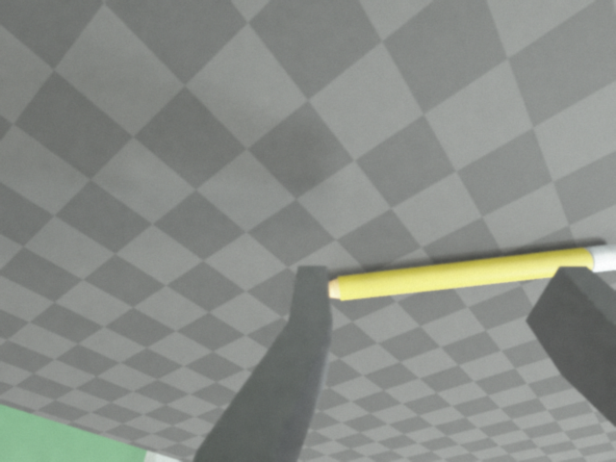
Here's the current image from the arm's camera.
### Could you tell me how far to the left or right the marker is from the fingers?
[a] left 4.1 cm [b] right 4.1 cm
b

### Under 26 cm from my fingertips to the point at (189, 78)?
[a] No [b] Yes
b

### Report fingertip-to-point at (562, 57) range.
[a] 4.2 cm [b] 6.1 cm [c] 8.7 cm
c

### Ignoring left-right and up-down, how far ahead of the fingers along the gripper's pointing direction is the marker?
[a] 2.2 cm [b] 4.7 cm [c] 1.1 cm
b

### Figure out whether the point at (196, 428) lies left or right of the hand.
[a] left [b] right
a

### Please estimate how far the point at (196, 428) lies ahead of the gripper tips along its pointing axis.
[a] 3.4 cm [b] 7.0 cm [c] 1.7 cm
b

